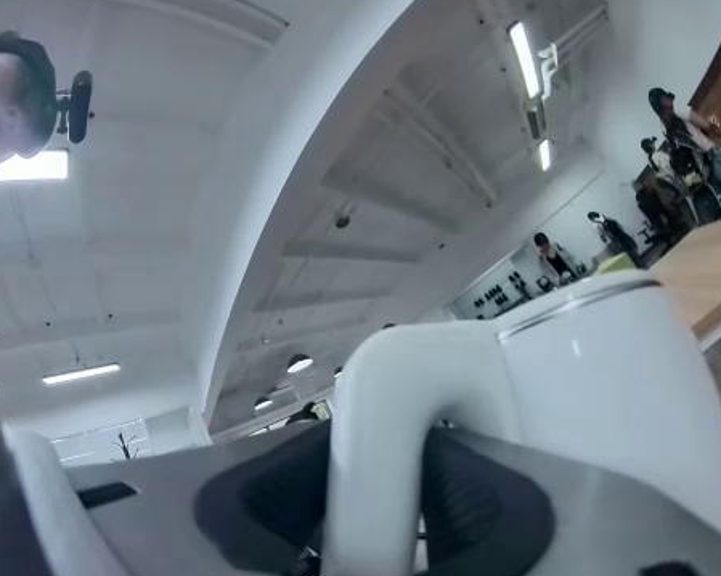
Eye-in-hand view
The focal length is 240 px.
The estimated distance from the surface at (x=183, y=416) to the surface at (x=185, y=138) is 15.8 feet.
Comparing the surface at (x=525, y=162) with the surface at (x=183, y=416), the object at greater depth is the surface at (x=525, y=162).
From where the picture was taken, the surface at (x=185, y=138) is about 6.4 feet away.
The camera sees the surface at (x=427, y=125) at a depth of 9.5 feet.
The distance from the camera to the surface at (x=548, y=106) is 10.1 feet.
